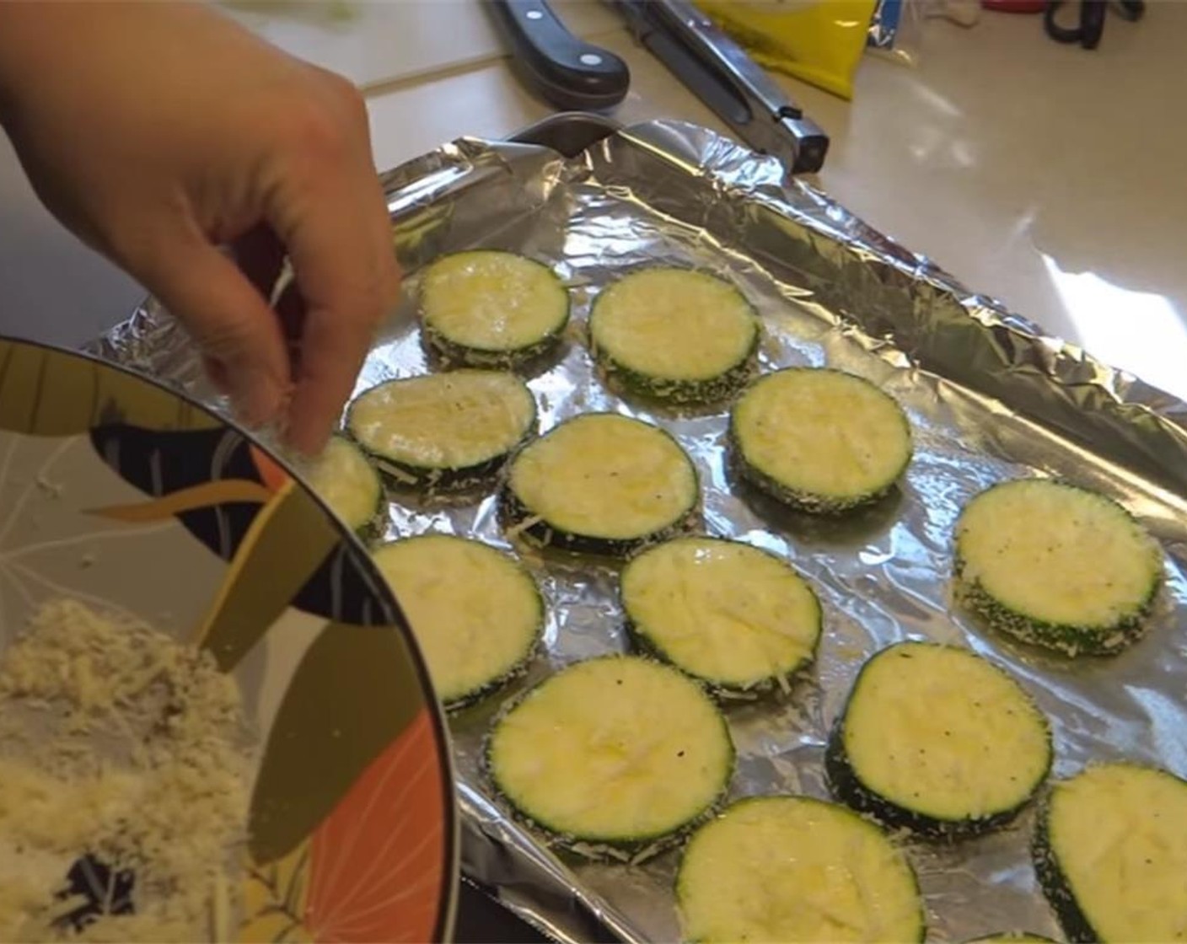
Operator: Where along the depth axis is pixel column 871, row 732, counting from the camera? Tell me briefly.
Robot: Maybe 0.485 metres.
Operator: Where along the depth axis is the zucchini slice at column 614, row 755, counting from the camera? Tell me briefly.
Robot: Maybe 0.475 metres.
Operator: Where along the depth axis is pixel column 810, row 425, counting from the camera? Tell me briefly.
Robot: Maybe 0.562 metres.
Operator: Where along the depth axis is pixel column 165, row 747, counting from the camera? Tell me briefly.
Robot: Maybe 0.407 metres.
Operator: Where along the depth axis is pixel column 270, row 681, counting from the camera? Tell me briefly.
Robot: Maybe 0.386 metres.
